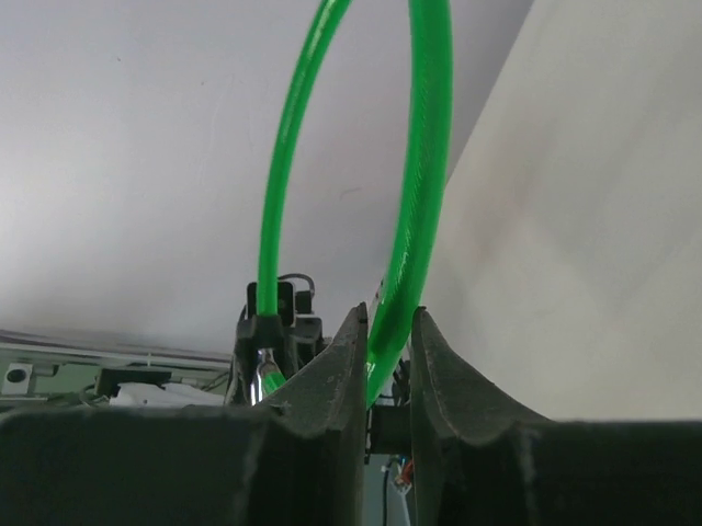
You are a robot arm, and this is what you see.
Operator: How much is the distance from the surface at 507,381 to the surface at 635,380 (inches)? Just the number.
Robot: 6.2
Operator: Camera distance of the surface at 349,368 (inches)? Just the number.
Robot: 3.8
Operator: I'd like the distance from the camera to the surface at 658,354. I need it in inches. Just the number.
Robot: 12.1
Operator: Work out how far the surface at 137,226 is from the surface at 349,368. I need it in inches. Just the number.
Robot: 29.4
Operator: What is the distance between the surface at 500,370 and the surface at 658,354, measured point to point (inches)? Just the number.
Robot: 7.5
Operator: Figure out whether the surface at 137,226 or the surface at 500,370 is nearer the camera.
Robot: surface at 500,370
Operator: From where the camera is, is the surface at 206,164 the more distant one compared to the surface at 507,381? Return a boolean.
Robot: True
